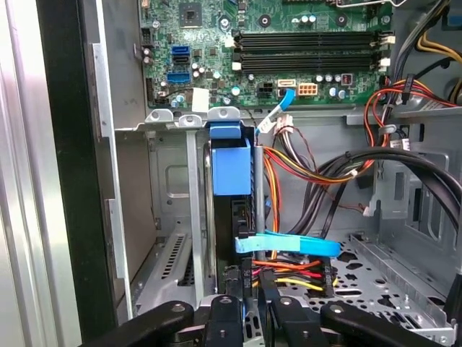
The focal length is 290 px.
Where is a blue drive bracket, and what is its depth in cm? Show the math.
Position in the image: (232, 173)
Edge pixels: (231, 147), (231, 195)
Size in pixels = 195 - 147 = 48 px
True size ~ 2.6 cm
Depth = focal length * true size / size in pixels = 290 * 2.6 / 48 = 15.7 cm
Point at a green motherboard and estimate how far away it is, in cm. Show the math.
Position in the image: (241, 50)
Edge pixels: (143, 54), (388, 54)
Size in pixels = 388 - 143 = 245 px
True size ~ 23.2 cm
Depth = focal length * true size / size in pixels = 290 * 23.2 / 245 = 27.5 cm
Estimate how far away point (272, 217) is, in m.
0.317
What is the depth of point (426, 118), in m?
0.235
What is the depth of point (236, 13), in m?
0.274
